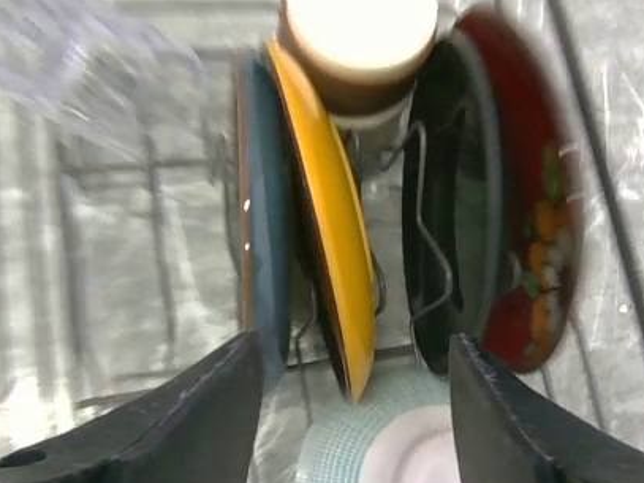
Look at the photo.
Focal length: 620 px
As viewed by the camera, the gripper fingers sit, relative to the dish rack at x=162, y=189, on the right.
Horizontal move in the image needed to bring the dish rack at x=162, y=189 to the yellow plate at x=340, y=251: right.
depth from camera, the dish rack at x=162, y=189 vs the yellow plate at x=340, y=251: farther
